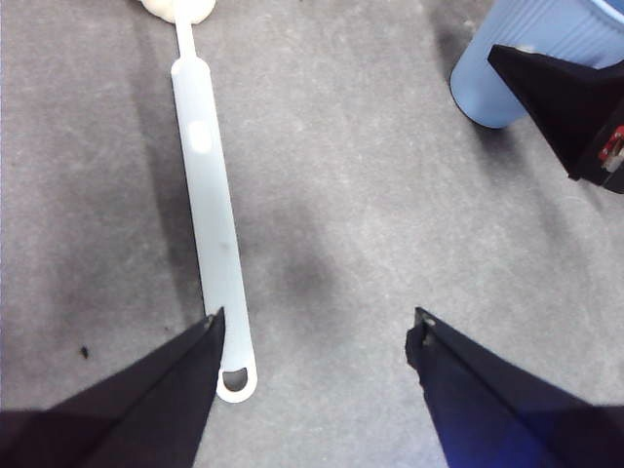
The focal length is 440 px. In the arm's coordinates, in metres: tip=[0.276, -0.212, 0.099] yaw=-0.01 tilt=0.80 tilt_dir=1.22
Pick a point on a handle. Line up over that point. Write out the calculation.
Handle: at (210, 195)
Going straight down, the gripper lands at: (259, 357)
Gap right in the picture ≈ -0.031 m
Gap up in the picture ≈ 0.072 m
Picture right, in the arm's axes = (cos(yaw), sin(yaw)) = (cos(-0.01), sin(-0.01)) = (1.000, -0.010)
Picture up, in the arm's axes = (-sin(yaw), cos(yaw)) = (0.010, 1.000)
Move = gap right * picture right + gap up * picture up = -0.031 * (1.000, -0.010) + 0.072 * (0.010, 1.000) = (-0.030, 0.072) m
Target = tip + move = (0.276, -0.212) + (-0.030, 0.072) = (0.246, -0.140) m
Length of the move = sqrt((-0.030)^2 + 0.072^2) = 0.078 m
Already lined up (within 0.02 m)? 0.078 >= 0.02, so no
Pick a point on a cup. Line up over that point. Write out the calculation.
Cup: at (486, 86)
Going straight down, the gripper lands at: (259, 357)
Gap right in the picture ≈ 0.132 m
Gap up in the picture ≈ 0.170 m
Picture right, in the arm's axes = (cos(yaw), sin(yaw)) = (cos(-0.01), sin(-0.01)) = (1.000, -0.010)
Picture up, in the arm's axes = (-sin(yaw), cos(yaw)) = (0.010, 1.000)
Move = gap right * picture right + gap up * picture up = 0.132 * (1.000, -0.010) + 0.170 * (0.010, 1.000) = (0.134, 0.169) m
Target = tip + move = (0.276, -0.212) + (0.134, 0.169) = (0.410, -0.043) m
Length of the move = sqrt(0.134^2 + 0.169^2) = 0.216 m
Already lined up (within 0.02 m)? 0.216 >= 0.02, so no
